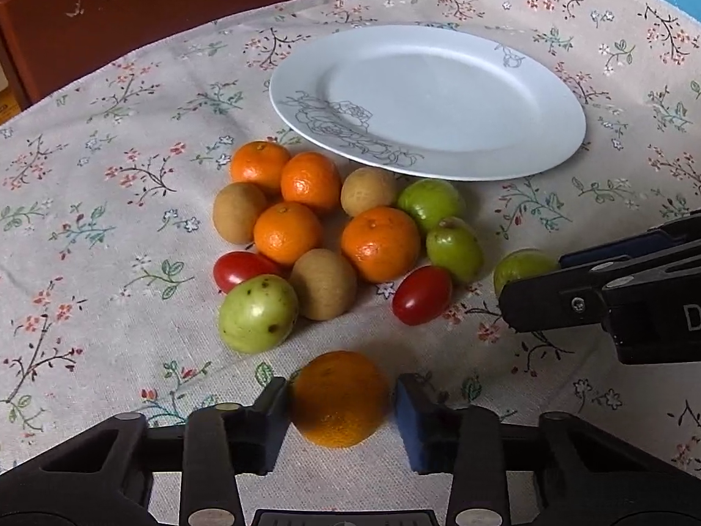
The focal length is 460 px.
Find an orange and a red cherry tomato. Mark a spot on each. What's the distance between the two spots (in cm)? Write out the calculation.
Orange: pixel (381, 242), depth ≈ 18.7 cm
Red cherry tomato: pixel (422, 297), depth ≈ 18.1 cm
Difference in the image plane ≈ 2.7 cm
Depth difference = 18.7 - 18.1 = 0.6 cm
Straight-line distance = √(difference in the image plane² + depth difference²) = √(2.7² + 0.6²) = 2.8 cm
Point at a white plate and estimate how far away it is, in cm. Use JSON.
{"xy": [425, 101], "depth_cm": 27.8}
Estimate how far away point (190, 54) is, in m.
0.319
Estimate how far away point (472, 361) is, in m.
0.178
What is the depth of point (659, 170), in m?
0.254
